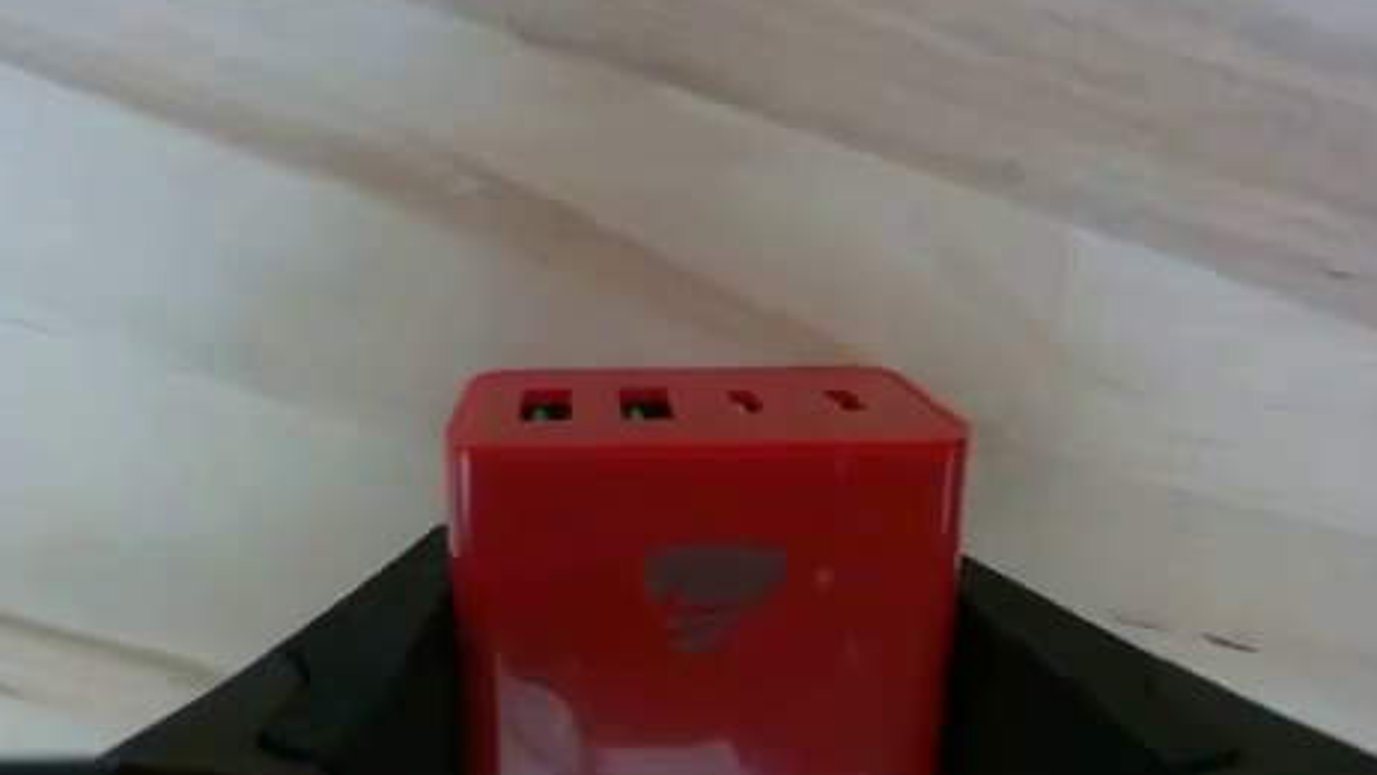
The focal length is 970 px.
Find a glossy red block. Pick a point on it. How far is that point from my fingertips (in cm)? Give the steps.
Where the fingertips would meet: at (692, 573), depth ≈ 10.9 cm
Glossy red block: at (707, 648), depth ≈ 8.4 cm
Forward = object depth - fingertip depth = 8.4 - 10.9 = -2.5 cm
Right of the fingertips ≈ -0.1 cm
Down from the fingertips ≈ 0.2 cm
Total distance = √(forward² + right² + down²) = √((-2.5)² + (-0.1)² + 0.2²) = 2.5 cm
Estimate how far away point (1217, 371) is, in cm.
10.6
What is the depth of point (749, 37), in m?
0.096
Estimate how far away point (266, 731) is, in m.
0.062
